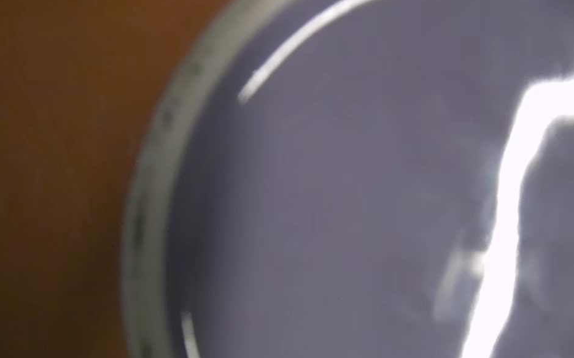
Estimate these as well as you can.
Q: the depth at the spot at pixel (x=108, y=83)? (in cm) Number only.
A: 13.6
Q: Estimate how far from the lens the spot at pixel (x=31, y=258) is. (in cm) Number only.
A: 13.2
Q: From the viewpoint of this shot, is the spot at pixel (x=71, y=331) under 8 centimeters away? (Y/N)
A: N
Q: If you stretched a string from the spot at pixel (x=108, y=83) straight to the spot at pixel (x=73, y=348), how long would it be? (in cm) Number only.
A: 7.5
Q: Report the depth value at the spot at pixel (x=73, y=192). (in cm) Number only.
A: 13.3
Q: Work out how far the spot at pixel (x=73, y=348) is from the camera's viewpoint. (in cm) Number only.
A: 12.9
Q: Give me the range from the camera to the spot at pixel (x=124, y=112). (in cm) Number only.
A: 13.5
